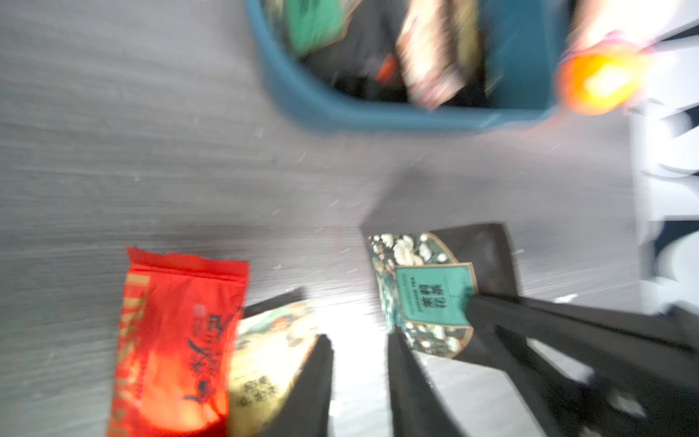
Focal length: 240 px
Could you check which is nearer to the camera, the point at (372, 27) or the point at (311, 333)?
the point at (372, 27)
Estimate the camera's range to the point at (639, 376).
about 7.9 cm
Where along the depth axis is the point at (93, 106), counting from the camera?
about 12.3 cm
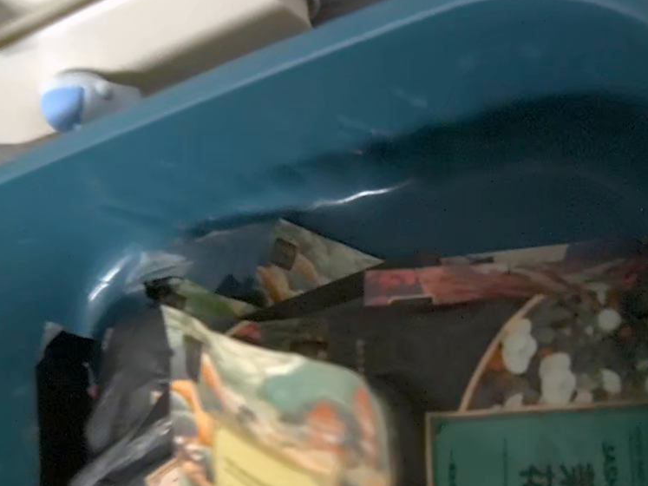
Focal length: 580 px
Could you check which is nearer to the camera, the point at (13, 311) or the point at (410, 214)?
the point at (410, 214)
Estimate the camera's range to the point at (503, 183).
about 15.5 cm
Where along the depth axis is the point at (134, 469), counting from the camera?
about 15.5 cm
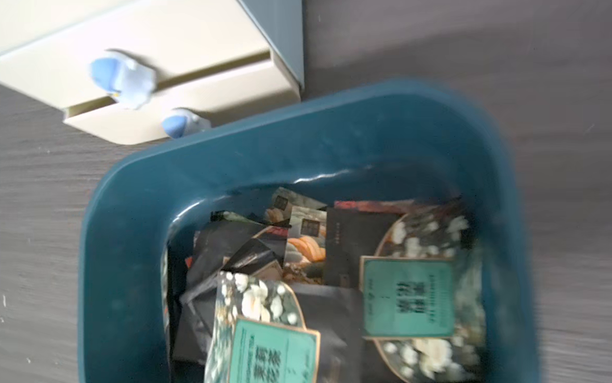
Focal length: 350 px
Could you check which is nearer to the camera, the point at (85, 249) or the point at (577, 148)?
the point at (577, 148)
Estimate the camera's range to the point at (321, 41).
about 25.9 cm
Where along the depth axis is the point at (428, 27), counting from the camera?
about 23.0 cm
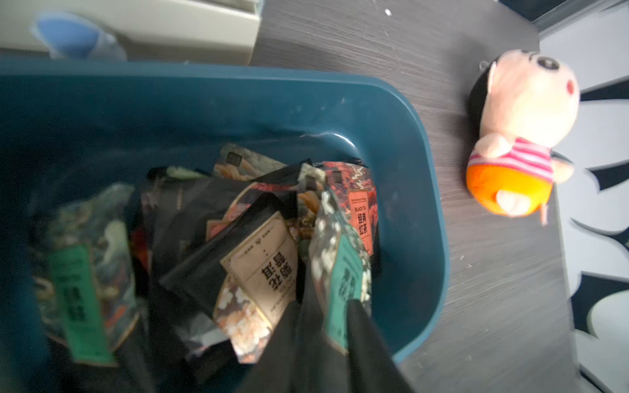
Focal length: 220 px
Could you check which is nearer to the camera, the point at (209, 130) or the point at (524, 295)?
the point at (209, 130)
Estimate the camera's range to the point at (414, 294).
about 16.7 cm
Where along the depth axis is the point at (163, 235), counting from the camera?
about 9.4 cm
